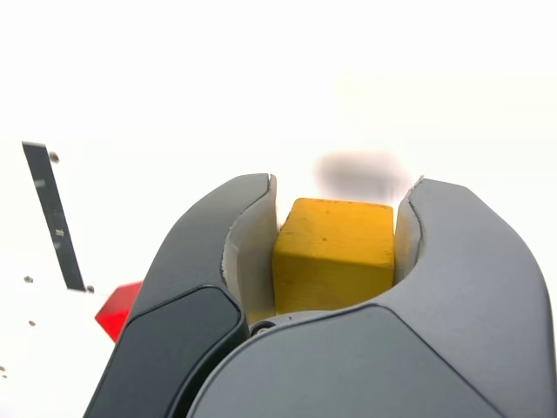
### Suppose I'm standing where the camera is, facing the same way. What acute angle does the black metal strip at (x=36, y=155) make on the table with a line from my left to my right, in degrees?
Around 86°

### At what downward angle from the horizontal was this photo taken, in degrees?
Around 60°

